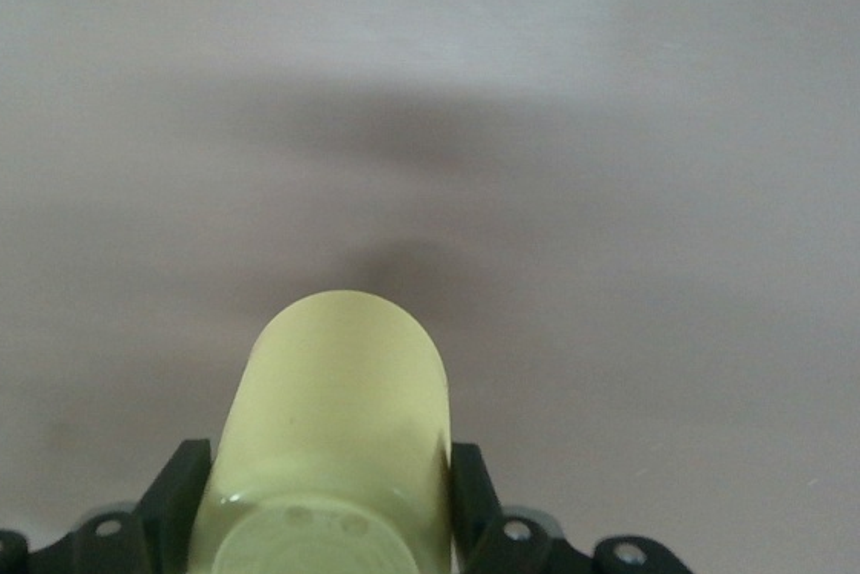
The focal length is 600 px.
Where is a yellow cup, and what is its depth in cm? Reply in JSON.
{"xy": [324, 516], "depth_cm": 11.4}
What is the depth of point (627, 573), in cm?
9.8
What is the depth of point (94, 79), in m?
0.309
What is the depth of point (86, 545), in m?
0.108
